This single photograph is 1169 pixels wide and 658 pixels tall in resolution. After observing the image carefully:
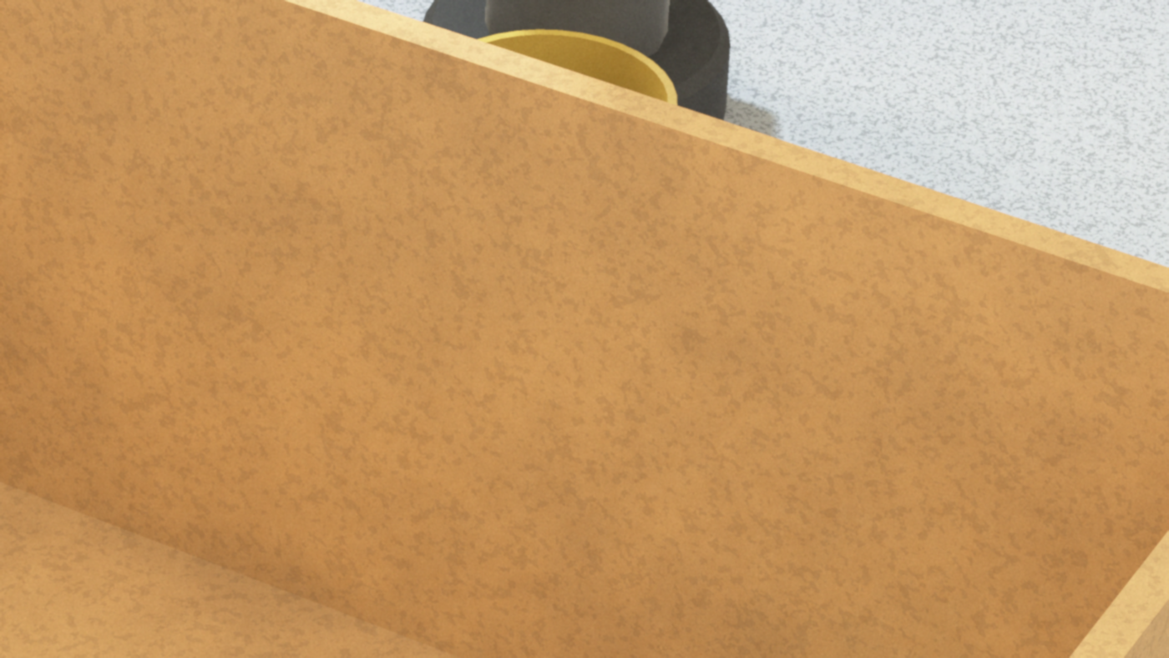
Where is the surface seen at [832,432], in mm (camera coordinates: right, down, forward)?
(71, 30, 1474)

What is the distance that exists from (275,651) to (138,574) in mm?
58

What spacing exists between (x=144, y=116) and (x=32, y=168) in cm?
5.3

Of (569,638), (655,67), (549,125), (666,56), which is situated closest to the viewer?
(549,125)

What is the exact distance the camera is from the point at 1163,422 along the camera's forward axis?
4.635 feet

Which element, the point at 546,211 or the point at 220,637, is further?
the point at 220,637

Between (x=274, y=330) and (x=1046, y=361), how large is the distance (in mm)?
264

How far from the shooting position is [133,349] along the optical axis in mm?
1599

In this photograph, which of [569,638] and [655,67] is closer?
[569,638]

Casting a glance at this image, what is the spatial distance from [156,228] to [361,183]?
3.30 inches

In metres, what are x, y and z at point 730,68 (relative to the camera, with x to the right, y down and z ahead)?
(0.054, -0.096, 1.891)

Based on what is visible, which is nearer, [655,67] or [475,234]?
[475,234]

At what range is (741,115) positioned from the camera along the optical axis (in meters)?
1.865

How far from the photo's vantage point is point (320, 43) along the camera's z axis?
149.7 centimetres

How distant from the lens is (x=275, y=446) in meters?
1.589

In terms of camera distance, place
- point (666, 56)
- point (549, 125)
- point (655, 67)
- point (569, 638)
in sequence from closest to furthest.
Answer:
point (549, 125) < point (569, 638) < point (655, 67) < point (666, 56)

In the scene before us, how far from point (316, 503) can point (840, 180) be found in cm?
24.4

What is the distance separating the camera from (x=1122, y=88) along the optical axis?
1.892m

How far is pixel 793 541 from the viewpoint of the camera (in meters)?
1.502

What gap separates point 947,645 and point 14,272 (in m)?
0.326

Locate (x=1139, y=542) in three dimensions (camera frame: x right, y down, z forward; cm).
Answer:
(15.6, 6.0, 143.8)

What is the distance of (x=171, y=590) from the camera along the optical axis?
161.6cm

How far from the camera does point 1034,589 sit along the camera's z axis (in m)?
1.466
